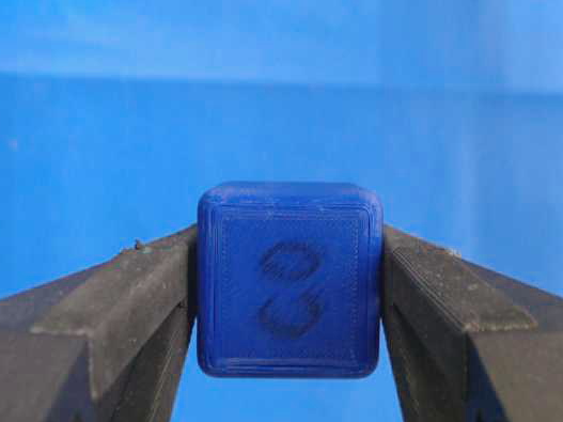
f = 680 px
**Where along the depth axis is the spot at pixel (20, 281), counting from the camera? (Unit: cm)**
36.8 centimetres

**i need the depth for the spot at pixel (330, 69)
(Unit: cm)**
37.2 centimetres

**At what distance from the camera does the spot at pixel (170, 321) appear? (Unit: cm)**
14.0 centimetres

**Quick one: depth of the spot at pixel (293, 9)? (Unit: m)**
0.370 metres

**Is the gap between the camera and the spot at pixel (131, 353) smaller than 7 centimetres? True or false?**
False

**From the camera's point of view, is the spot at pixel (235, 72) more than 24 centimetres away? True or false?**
True

